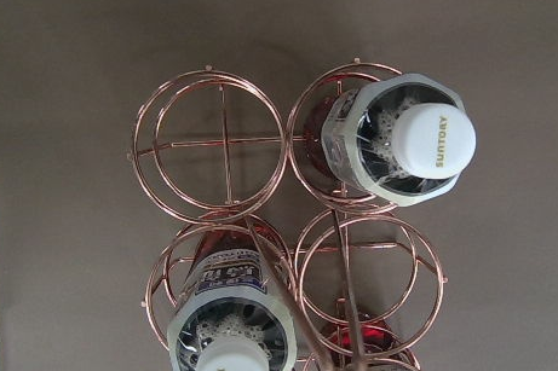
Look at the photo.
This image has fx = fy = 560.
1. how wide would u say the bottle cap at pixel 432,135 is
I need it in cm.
~3.4 cm.
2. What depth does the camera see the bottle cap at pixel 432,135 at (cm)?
~22.9 cm.
